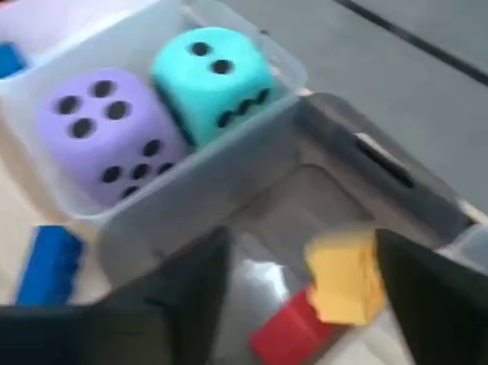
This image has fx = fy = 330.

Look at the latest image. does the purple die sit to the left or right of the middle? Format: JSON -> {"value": "left"}
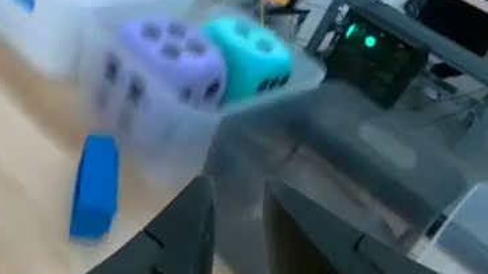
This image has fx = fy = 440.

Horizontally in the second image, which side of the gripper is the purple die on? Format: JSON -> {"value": "left"}
